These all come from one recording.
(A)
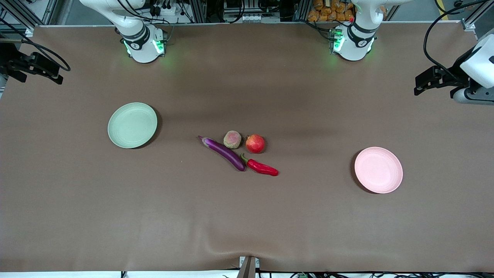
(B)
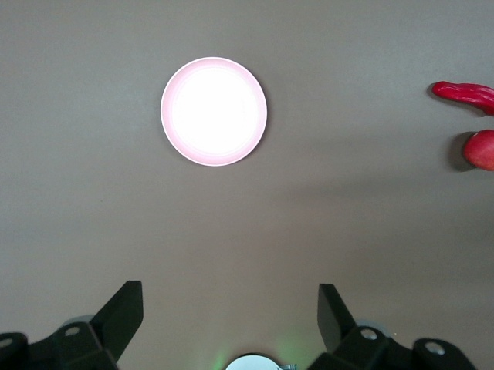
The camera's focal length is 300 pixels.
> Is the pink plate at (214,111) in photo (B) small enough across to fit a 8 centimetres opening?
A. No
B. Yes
A
